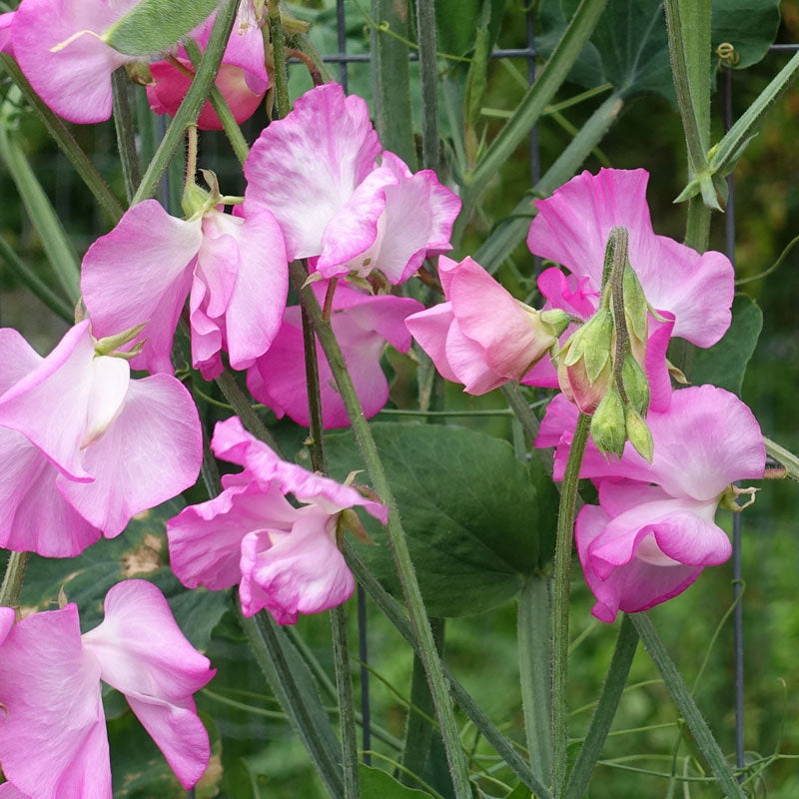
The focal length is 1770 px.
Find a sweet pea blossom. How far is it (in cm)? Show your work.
Location: (649, 259)
Endpoints: (551, 197), (715, 343)
Apparent span = √((715 - 551)² + (343 - 197)²) = 220 px
Physical span ≈ 5.3 cm
Distance from the camera = focal length · physical span / apparent span = 1770 · 5.3 / 220 = 42.6 cm
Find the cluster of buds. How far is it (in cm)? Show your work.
Location: (611, 358)
Endpoints: (611, 453), (613, 228)
Apparent span = √((613 - 611)² + (453 - 228)²) = 225 px
Physical span ≈ 4.7 cm
Distance from the camera = focal length · physical span / apparent span = 1770 · 4.7 / 225 = 37.0 cm
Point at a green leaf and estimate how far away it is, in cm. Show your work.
Location: (455, 512)
Endpoints: (336, 434), (523, 576)
Apparent span = √((523 - 336)² + (576 - 434)²) = 235 px
Physical span ≈ 6.8 cm
Distance from the camera = focal length · physical span / apparent span = 1770 · 6.8 / 235 = 51.2 cm
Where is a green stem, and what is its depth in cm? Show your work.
Location: (561, 605)
Endpoints: (555, 794), (582, 413)
Apparent span = √((582 - 555)² + (794 - 413)²) = 382 px
Physical span ≈ 8.4 cm
Distance from the camera = focal length · physical span / apparent span = 1770 · 8.4 / 382 = 38.9 cm
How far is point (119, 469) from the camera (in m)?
0.377
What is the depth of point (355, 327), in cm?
44.0
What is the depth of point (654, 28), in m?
0.568
